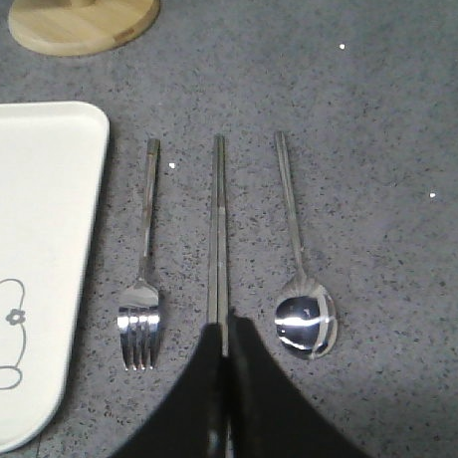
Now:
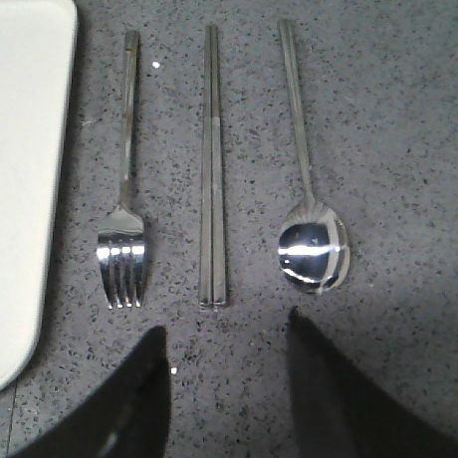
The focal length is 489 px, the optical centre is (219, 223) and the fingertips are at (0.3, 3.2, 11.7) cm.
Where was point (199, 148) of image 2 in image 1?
[207, 232]
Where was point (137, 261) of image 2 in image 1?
[152, 328]
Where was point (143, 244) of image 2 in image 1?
[158, 313]
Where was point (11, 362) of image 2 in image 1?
[37, 417]
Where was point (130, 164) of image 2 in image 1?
[148, 245]
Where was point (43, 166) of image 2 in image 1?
[74, 247]
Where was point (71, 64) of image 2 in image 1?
[102, 165]
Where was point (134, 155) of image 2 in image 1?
[152, 238]
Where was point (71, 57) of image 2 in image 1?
[102, 159]
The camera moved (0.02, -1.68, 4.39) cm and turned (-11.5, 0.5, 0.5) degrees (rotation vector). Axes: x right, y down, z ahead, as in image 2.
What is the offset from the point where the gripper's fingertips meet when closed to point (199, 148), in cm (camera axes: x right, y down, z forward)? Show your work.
Same point in image 1: (207, 232)
Lens distortion: small
Corrected for the turn = (207, 232) rotated by (11.5, -0.5, -0.5) degrees = (202, 133)
Parallax in y = 133 - 148 = -15 px
Pixels from centre = 133 - 223 = -90 px
Depth = (focal length · move down - pixels from centre · move ahead) / parallax = (489 · (-1.68) - (-90) · 4.39) / (-15) = (-821.52 - (-395.1)) / (-15) = -426.42 / (-15) = 28.4 cm
Right of the camera = (x - centre x) · depth / focal length = (199 - 219) · 28.4 / 489 = -1.2 cm
Down from the camera = (y - centre y) · depth / focal length = (148 - 223) · 28.4 / 489 = -4.4 cm
From the fingertips = (right, down, depth) - fingertips = (-1.2, -4.4, 28.4) - (0.3, 3.2, 11.7) = (-1.5, -7.6, 16.7) cm
Between the fingers? no
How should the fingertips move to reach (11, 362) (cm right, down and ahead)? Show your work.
Same point in image 1: (37, 417)
Lens distortion: small
Corrected for the turn = (37, 417) rotated by (11.5, -0.5, -0.5) degrees = (44, 312)
Parallax in y = 312 - 362 = -50 px
Pixels from centre = 312 - 223 = 89 px
Depth = (focal length · move down - pixels from centre · move ahead) / parallax = (489 · (-1.68) - 89 · 4.39) / (-50) = (-821.52 - 390.71) / (-50) = -1212.23 / (-50) = 24.2 cm
Right of the camera = (x - centre x) · depth / focal length = (11 - 219) · 24.2 / 489 = -10.3 cm
Down from the camera = (y - centre y) · depth / focal length = (362 - 223) · 24.2 / 489 = 6.9 cm
From the fingertips = (right, down, depth) - fingertips = (-10.3, 6.9, 24.2) - (0.3, 3.2, 11.7) = (-10.6, 3.7, 12.5) cm
Between the fingers? no
